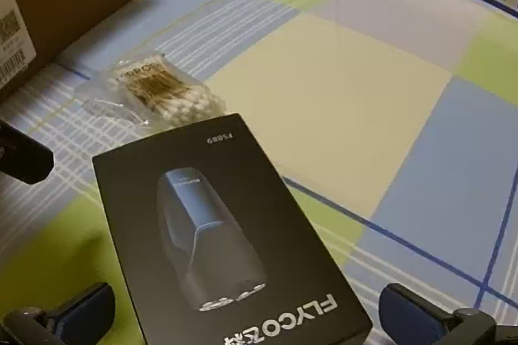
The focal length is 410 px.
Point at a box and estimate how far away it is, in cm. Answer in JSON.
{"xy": [246, 307], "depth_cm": 14.1}
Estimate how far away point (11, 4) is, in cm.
24.1
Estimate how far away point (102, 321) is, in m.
0.117
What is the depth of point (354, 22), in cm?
33.2
